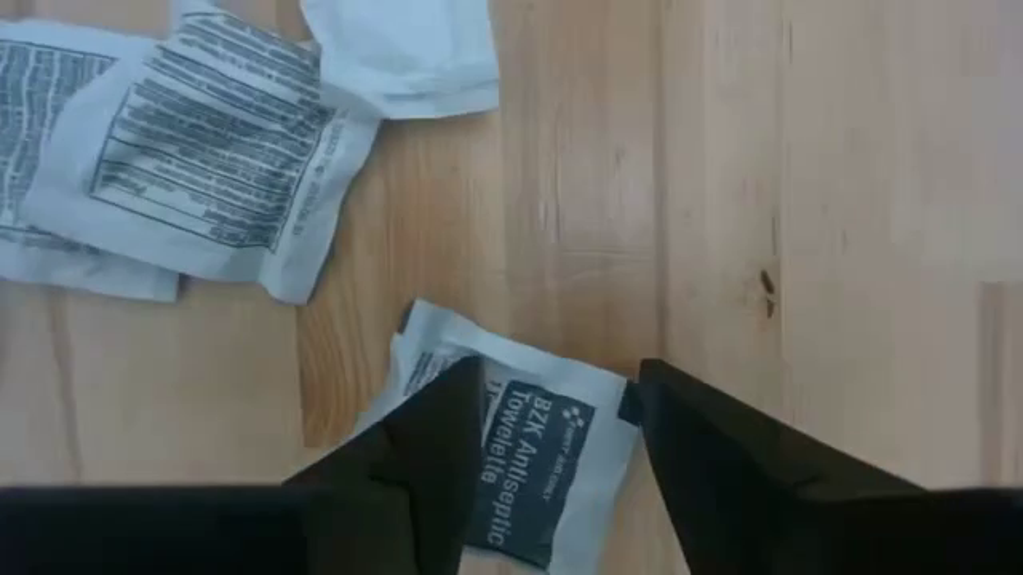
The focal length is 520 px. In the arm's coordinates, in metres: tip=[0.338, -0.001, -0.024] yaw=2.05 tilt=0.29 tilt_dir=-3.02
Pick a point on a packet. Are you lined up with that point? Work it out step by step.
Packet: at (520, 456)
Where the gripper would land: (561, 377)
Gap right in the image ≈ -0.010 m
Gap up in the image ≈ -0.011 m
Image right, in the arm's axes = (cos(yaw), sin(yaw)) = (cos(2.05), sin(2.05)) = (-0.461, 0.887)
Image up, in the arm's axes = (-sin(yaw), cos(yaw)) = (-0.887, -0.461)
Move = gap right × image right + gap up × image up = -0.010 × (-0.461, 0.887) + (-0.011) × (-0.887, -0.461) = (0.014, -0.004) m
Goal = tip + move = (0.338, -0.001) + (0.014, -0.004) = (0.352, -0.005) m
Length of the move = √(0.014² + (-0.004)²) = 0.015 m
Lined up (within 0.02 m)? 0.015 < 0.02, so yes
